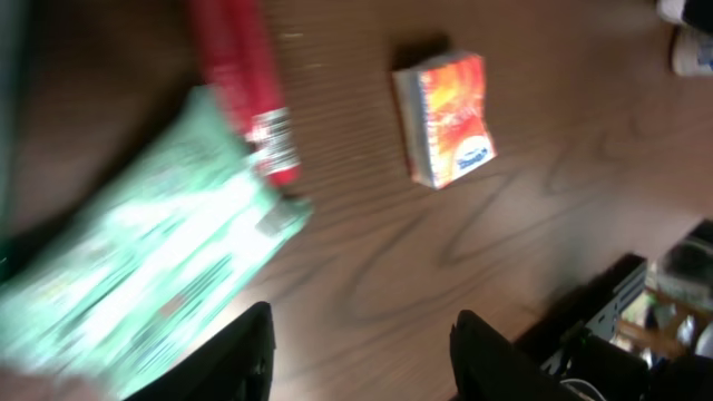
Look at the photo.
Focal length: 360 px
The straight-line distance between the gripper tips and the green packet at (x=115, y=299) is 106mm.
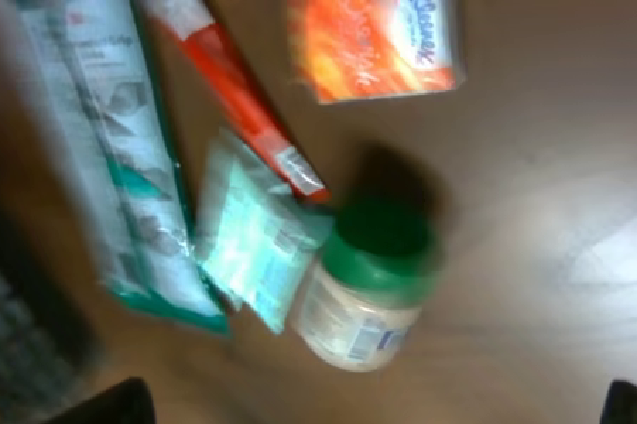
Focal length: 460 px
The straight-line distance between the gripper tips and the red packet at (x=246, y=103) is 231mm.
